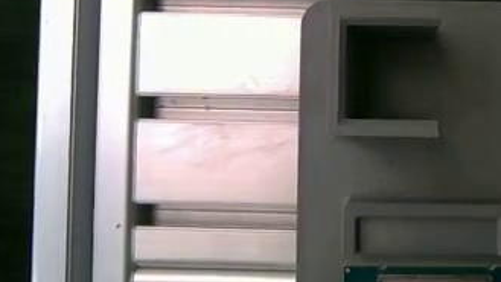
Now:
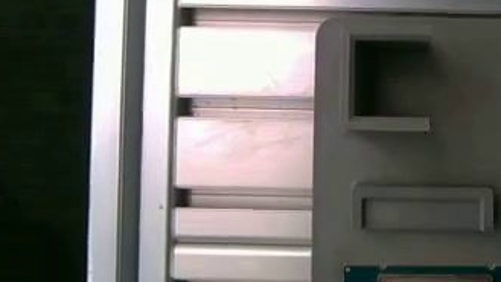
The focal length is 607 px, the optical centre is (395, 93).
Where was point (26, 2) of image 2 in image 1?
out of view
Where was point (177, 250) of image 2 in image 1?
[137, 277]
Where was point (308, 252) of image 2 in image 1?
[292, 279]
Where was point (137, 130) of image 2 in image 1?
[91, 134]
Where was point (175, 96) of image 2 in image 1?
[136, 95]
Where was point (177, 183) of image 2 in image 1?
[138, 197]
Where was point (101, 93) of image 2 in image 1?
[47, 91]
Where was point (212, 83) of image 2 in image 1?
[179, 79]
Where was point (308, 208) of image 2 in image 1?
[292, 227]
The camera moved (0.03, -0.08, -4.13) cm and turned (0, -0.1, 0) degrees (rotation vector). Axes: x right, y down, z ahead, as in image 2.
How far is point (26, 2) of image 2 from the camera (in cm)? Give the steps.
Same point in image 1: out of view, so can't triangulate
Estimated depth: about 112.4 cm
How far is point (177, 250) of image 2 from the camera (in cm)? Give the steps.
Same point in image 1: (137, 277)
Lens distortion: small
Without the rotation = (137, 277) rotated by (0, 0.1, 0) degrees = (138, 277)
Disparity in x = 138 - 177 = -39 px
Pixels from centre = 138 - 395 = -257 px
Depth = (focal length * move right - pixels from centre * move ahead) / disparity = (607 * 0.03 - (-257) * (-4.13)) / (-39) = (18.21 - 1061.41) / (-39) = -1043.2 / (-39) = 26.7 cm
